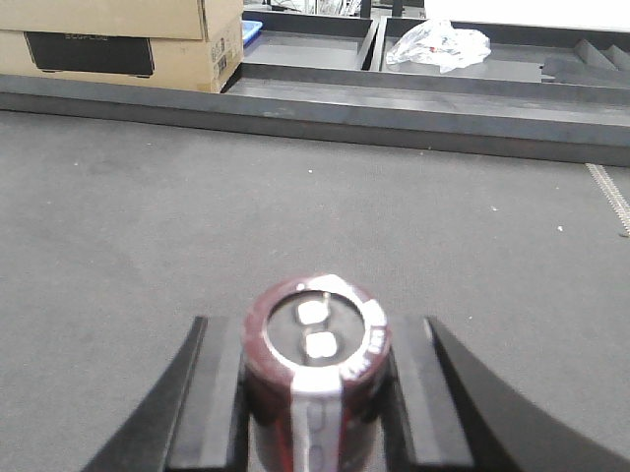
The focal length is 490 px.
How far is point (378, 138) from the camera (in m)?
0.93
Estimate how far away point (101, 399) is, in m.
0.49
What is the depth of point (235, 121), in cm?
95.5
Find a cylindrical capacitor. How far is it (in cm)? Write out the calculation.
Pixel: (316, 333)
Edges: (246, 373), (384, 373)
Span in the image = 384 - 246 = 138 px
Real span ≈ 2.6 cm
Distance = focal length × real span / span in the image = 490 × 2.6 / 138 = 9.2 cm
